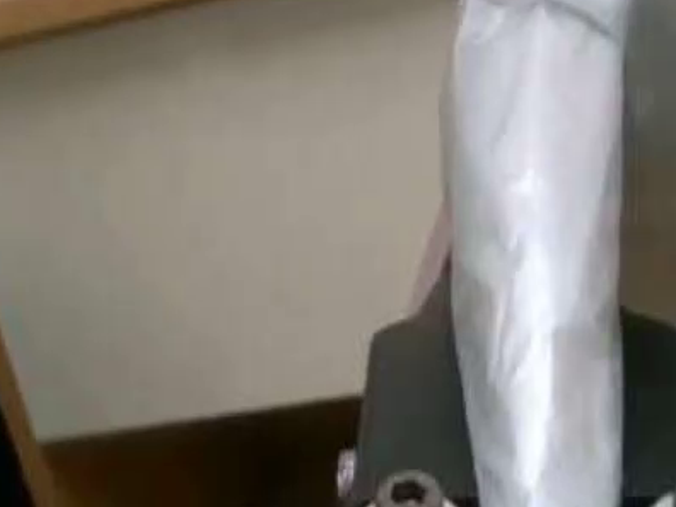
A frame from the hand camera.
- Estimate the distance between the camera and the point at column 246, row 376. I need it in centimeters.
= 40.2
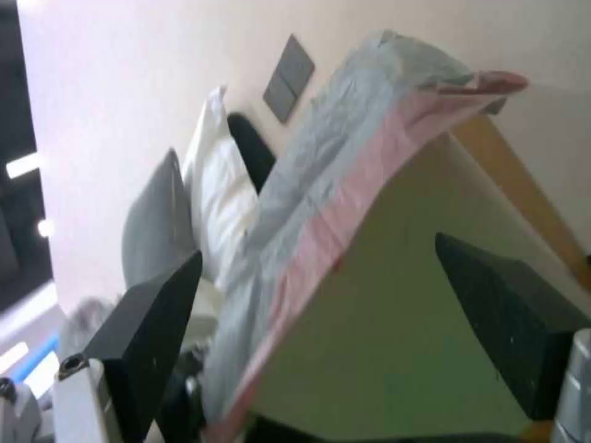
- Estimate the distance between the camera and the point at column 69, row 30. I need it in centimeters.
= 135.8
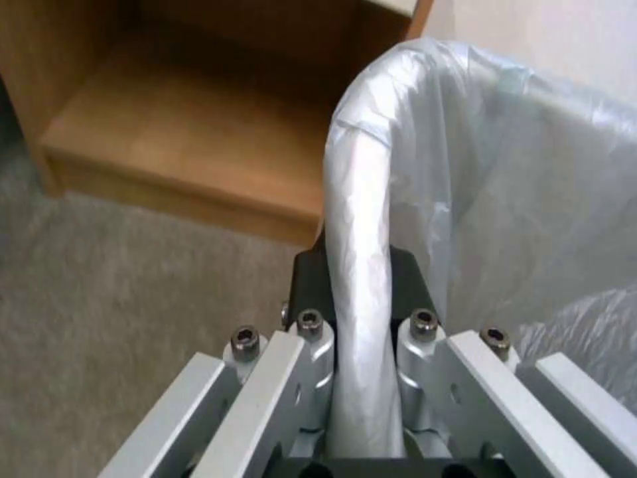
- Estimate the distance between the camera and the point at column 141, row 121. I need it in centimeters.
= 43.7
